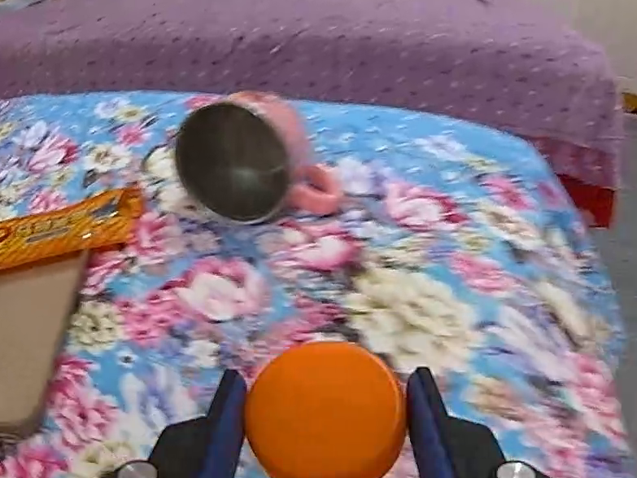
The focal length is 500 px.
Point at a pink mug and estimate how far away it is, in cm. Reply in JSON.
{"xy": [242, 154], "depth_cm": 31.6}
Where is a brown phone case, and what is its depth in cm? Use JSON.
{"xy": [3, 338], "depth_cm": 21.7}
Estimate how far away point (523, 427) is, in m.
0.186
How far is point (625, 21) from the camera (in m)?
1.885
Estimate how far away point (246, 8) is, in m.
1.031
